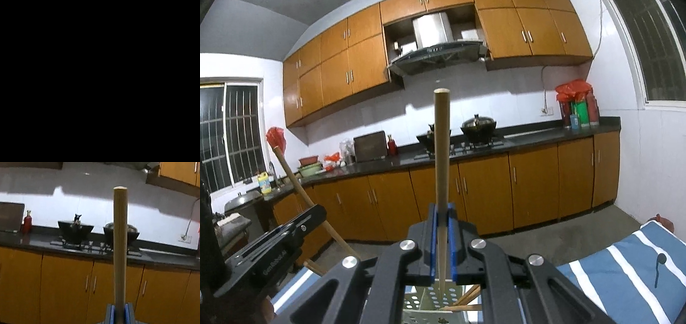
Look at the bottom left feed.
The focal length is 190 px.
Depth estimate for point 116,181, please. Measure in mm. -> 1854 millimeters.
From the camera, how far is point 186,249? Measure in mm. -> 1944 millimeters.
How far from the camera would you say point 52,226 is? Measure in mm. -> 1859 millimeters.
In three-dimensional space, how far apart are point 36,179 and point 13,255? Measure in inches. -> 35.7 inches.
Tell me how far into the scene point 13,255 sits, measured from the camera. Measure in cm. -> 130.2 centimeters.
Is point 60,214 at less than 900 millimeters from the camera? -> No.
